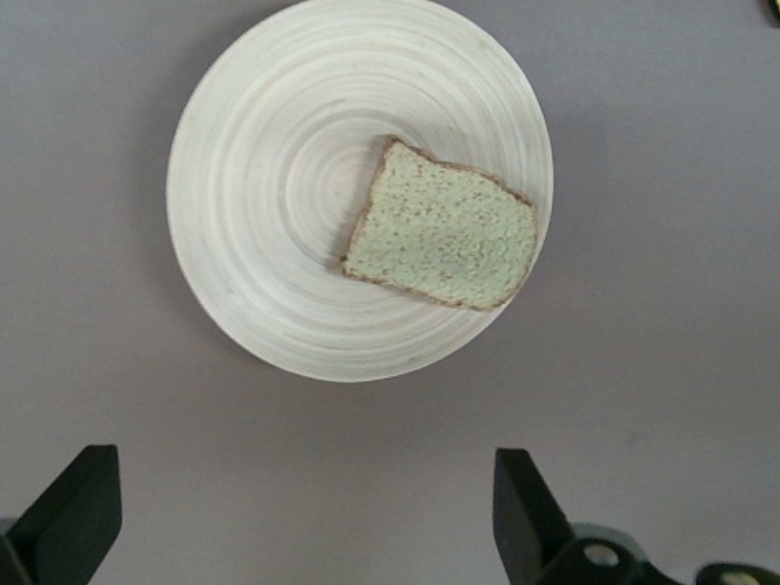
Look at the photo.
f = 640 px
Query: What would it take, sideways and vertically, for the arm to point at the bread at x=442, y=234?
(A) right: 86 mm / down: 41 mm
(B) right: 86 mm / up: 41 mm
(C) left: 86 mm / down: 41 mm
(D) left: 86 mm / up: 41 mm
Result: (B)
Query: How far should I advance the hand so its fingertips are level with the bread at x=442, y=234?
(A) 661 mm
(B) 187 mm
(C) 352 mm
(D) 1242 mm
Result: (C)
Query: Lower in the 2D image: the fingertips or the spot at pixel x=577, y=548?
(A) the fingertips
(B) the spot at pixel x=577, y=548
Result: (B)
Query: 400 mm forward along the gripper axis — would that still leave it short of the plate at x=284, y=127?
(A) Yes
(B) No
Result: (B)
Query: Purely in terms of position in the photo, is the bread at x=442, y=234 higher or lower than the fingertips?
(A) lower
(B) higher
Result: (B)
